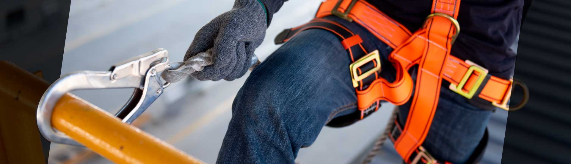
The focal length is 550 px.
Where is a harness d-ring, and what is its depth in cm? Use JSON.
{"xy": [508, 96], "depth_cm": 97.0}
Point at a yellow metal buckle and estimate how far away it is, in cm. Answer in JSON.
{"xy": [466, 78], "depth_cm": 96.2}
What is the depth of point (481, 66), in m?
0.968
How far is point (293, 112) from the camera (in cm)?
80.7
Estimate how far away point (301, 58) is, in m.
0.860
